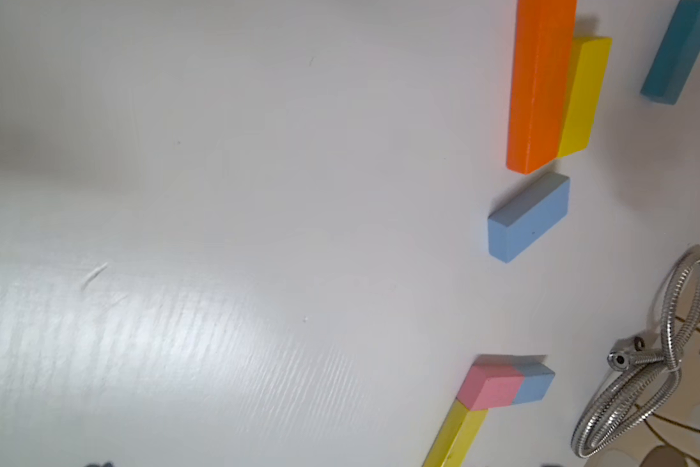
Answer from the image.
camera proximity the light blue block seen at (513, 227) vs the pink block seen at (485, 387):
The light blue block.
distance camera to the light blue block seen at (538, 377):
36.7 centimeters.
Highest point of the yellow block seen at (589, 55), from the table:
1.6 centimeters.
